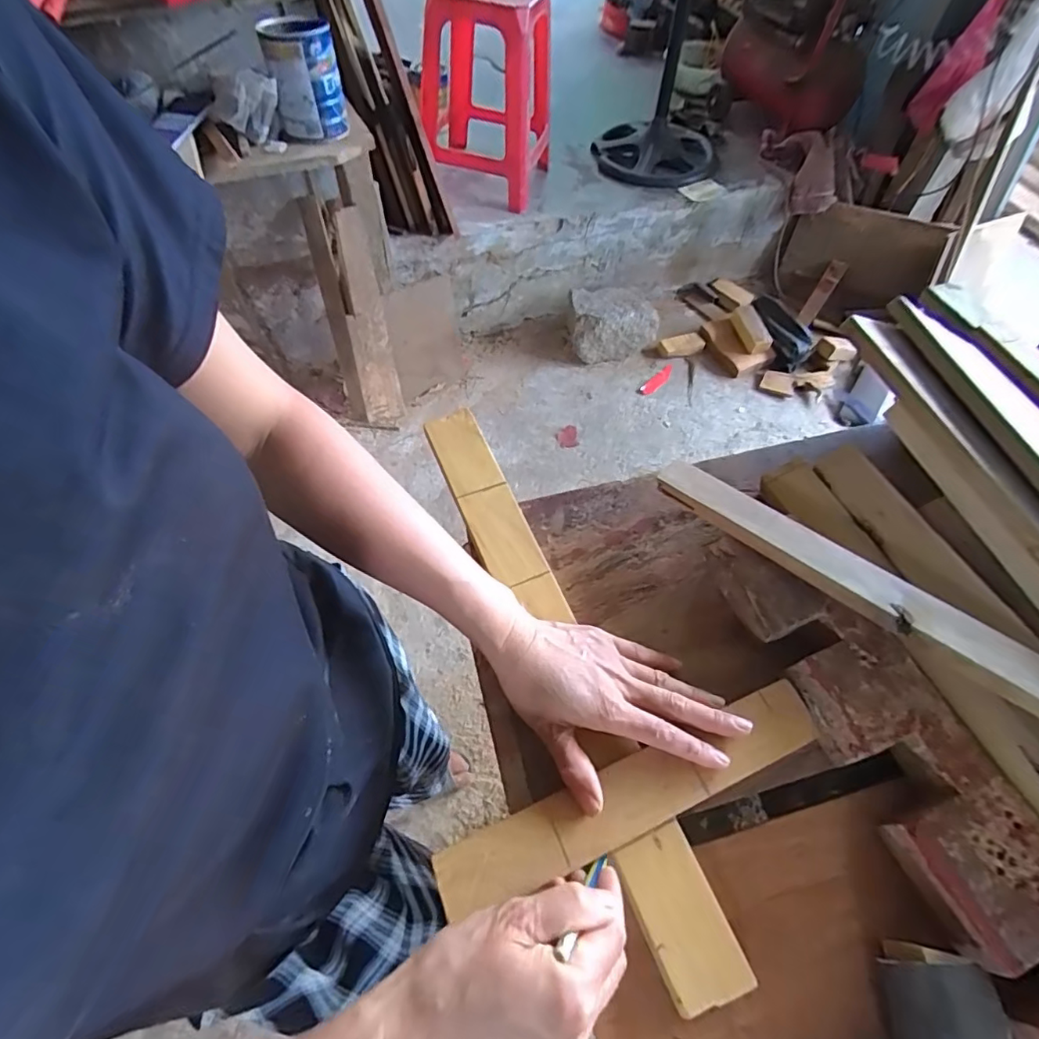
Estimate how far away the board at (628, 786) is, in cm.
35.6
